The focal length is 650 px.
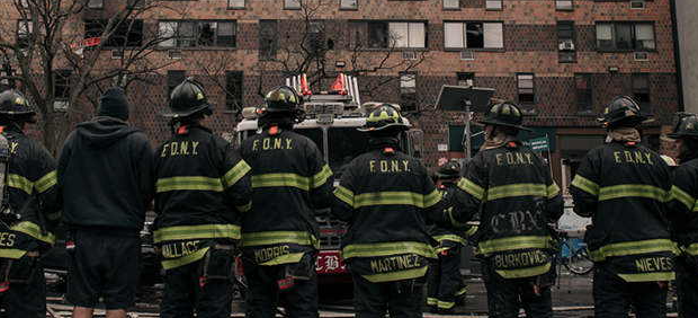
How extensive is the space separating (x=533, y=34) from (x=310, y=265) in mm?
28704

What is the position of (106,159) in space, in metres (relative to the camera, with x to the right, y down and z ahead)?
(-1.88, 0.01, 4.93)

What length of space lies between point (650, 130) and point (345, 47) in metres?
14.8

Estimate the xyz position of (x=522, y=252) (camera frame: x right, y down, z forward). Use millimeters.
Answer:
(1322, 709, 5119)

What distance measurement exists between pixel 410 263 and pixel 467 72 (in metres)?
27.0

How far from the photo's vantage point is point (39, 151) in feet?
16.3

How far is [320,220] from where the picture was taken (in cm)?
903

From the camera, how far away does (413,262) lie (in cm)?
501

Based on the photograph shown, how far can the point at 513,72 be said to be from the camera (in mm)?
31152

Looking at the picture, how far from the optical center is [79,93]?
2308 cm

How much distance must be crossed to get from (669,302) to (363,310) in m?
8.10

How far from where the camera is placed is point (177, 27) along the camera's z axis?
29280 mm

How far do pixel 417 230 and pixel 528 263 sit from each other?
34.1 inches

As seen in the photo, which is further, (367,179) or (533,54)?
(533,54)

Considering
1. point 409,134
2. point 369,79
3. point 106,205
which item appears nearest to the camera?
point 106,205

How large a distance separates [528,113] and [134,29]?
62.3 ft

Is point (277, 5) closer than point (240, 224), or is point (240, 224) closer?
point (240, 224)

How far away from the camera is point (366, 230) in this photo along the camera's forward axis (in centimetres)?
514

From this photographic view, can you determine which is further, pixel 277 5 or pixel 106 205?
pixel 277 5

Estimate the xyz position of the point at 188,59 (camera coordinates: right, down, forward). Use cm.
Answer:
(-749, -464, 2984)

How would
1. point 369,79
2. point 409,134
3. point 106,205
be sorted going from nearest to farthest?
point 106,205 → point 409,134 → point 369,79

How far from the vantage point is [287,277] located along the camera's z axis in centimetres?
483

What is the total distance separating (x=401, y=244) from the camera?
16.6 ft
